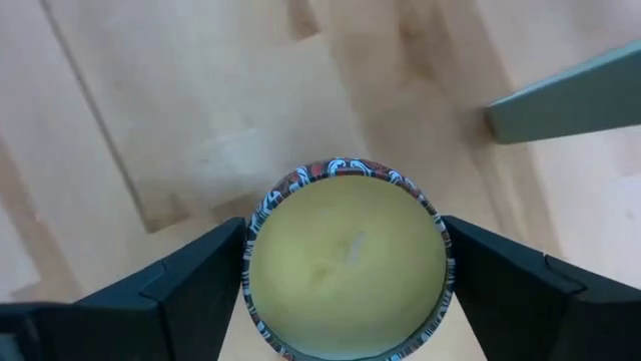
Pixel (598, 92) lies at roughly 0.07 metres from the camera.
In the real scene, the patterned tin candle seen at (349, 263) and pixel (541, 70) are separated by 0.10 metres, point to point.
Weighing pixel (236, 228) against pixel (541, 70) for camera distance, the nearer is pixel (236, 228).
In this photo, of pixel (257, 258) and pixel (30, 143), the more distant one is pixel (30, 143).
